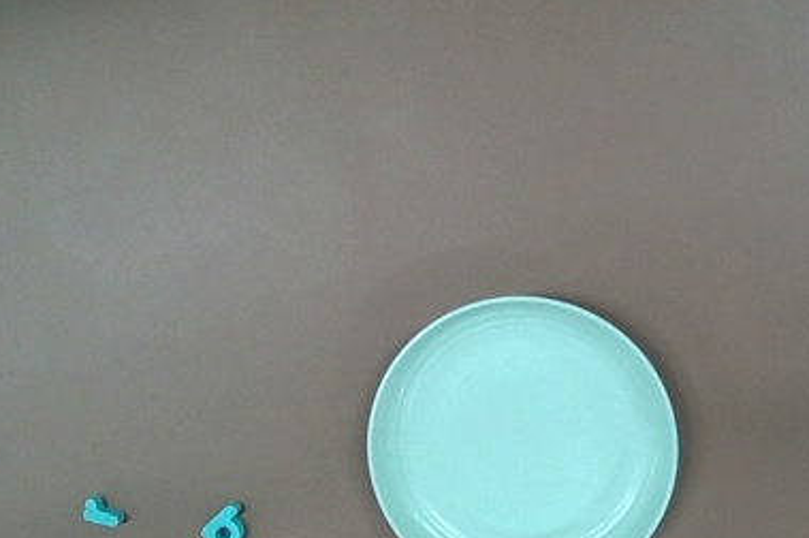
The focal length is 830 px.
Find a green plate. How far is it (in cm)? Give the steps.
Pixel: (526, 445)
Opposite edges: (368, 449), (679, 449)
Size in pixels = 679 - 368 = 311 px
Actual size: about 20.0 cm
Distance = focal length * actual size / size in pixels = 830 * 20.0 / 311 = 53.4 cm
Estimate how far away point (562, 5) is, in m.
0.527
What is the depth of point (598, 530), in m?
0.543
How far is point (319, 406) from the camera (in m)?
0.558
